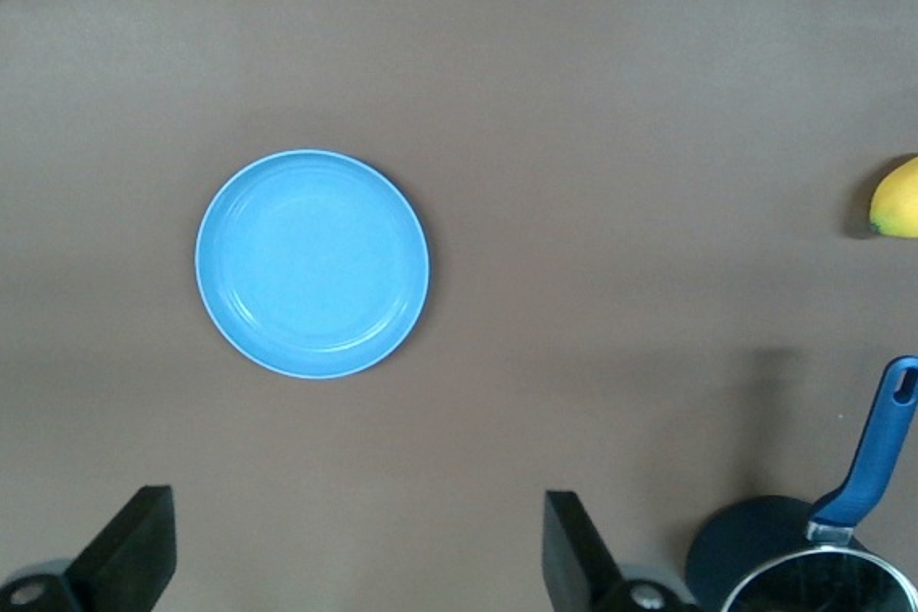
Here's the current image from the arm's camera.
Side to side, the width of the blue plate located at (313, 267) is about 7.9 in.
